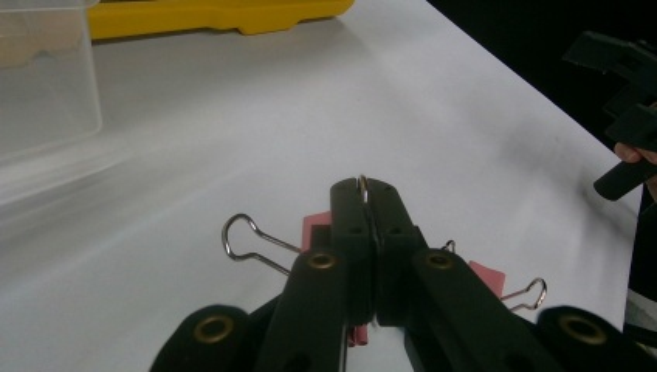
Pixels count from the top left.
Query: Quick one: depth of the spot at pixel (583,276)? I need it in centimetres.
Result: approx. 26.0 centimetres
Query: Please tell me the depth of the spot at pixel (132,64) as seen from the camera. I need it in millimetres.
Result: approx. 203 millimetres
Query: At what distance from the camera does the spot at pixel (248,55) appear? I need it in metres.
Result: approx. 0.252 metres
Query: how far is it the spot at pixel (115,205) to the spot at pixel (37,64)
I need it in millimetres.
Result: approx. 96 millimetres
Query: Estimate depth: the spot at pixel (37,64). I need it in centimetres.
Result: approx. 17.7 centimetres
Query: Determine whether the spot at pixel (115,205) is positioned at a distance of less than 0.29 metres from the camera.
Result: yes
